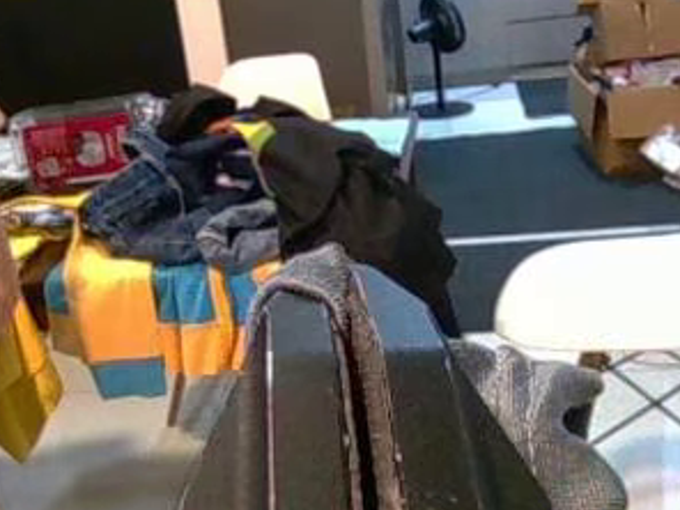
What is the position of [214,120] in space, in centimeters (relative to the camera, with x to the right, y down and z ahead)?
(-15.6, -16.5, 112.7)

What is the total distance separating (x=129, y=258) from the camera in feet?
3.461

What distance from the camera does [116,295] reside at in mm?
1035

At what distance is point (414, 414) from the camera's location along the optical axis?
0.267 feet

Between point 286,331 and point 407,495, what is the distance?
0.023 m

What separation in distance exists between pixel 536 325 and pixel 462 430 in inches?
51.46

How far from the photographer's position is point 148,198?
3.526ft

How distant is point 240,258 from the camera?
101.0 cm

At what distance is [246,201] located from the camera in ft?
3.487

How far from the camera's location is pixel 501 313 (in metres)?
1.395

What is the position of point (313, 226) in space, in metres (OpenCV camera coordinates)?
(-0.031, -0.032, 1.016)

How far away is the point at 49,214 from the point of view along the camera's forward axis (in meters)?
1.161

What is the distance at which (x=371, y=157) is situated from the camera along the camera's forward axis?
107.3 centimetres

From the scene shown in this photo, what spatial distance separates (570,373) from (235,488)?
0.064m

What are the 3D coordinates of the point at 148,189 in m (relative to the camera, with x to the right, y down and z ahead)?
(-0.227, -0.077, 1.075)

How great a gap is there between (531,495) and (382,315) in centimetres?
2.2

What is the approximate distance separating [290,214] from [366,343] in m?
0.942
